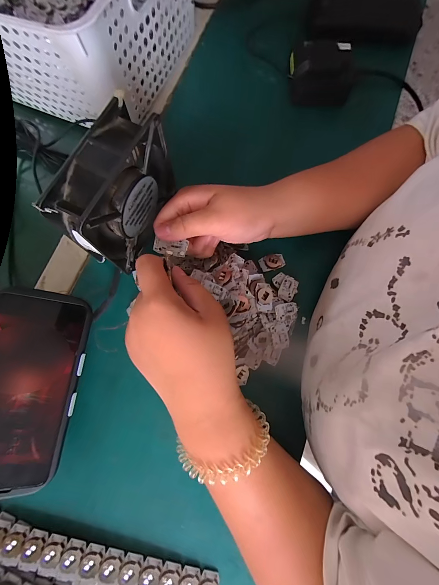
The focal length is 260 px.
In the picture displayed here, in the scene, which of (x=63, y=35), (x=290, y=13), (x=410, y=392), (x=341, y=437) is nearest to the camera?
(x=410, y=392)

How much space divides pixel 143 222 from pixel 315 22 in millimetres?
376

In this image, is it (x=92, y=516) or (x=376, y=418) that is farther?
(x=92, y=516)

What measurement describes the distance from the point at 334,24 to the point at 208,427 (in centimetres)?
52.7

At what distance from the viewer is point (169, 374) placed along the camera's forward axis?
17.9cm

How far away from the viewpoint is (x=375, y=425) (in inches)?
6.08

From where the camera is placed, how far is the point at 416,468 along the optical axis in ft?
0.42

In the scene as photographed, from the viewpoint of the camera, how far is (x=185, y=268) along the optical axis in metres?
0.28

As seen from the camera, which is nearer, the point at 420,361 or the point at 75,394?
the point at 420,361

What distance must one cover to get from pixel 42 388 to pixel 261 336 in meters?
0.22

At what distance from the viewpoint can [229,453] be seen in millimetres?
171

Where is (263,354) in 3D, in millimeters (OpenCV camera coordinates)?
(48, 68, 277)

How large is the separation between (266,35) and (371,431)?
0.50 meters

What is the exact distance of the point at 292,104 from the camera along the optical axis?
36.3 cm

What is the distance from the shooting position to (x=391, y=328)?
192mm

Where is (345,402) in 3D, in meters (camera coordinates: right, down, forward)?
(0.088, 0.077, 0.177)

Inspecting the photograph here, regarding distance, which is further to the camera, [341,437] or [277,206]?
[277,206]

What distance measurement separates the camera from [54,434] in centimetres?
23.6

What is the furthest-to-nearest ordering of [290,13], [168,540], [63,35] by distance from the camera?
[290,13] > [168,540] > [63,35]

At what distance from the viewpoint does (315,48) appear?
0.33m

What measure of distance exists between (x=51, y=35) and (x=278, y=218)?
25.1 centimetres

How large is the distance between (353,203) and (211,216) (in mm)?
145

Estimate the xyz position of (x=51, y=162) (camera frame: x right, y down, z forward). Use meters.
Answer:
(-0.209, -0.161, 0.320)
